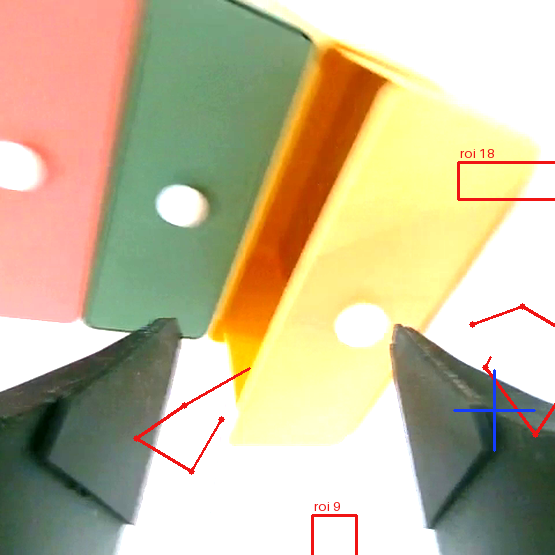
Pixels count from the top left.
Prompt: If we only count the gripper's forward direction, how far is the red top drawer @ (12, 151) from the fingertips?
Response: 86 millimetres

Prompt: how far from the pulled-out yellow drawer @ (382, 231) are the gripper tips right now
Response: 60 millimetres

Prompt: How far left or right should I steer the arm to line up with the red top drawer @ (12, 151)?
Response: left: 121 millimetres

